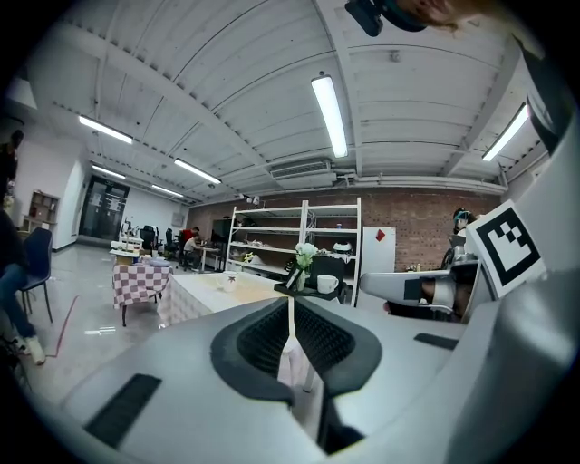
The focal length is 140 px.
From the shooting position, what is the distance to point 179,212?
17.005ft

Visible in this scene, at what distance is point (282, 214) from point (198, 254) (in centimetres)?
295.4

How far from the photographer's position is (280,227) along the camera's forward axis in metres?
3.447

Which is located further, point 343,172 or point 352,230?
point 343,172

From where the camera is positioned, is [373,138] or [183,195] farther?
[183,195]

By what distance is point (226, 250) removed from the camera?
376.2 cm

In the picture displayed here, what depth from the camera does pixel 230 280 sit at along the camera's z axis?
59.5 centimetres

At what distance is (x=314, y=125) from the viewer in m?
1.755

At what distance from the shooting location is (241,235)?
3817 millimetres

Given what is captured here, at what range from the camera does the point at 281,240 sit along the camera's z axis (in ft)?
11.063

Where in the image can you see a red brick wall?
[426,240]

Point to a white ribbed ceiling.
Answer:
[227,82]

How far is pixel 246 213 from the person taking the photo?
11.069 ft

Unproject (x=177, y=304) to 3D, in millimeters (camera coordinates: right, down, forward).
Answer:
(-592, 384, 549)

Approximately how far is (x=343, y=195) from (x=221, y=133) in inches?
103.96

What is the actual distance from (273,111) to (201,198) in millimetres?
4761

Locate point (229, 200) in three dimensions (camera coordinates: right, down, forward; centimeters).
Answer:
(-210.6, -107.3, 451.8)

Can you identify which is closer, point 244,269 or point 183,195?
point 244,269

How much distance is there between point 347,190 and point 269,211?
1.807 m
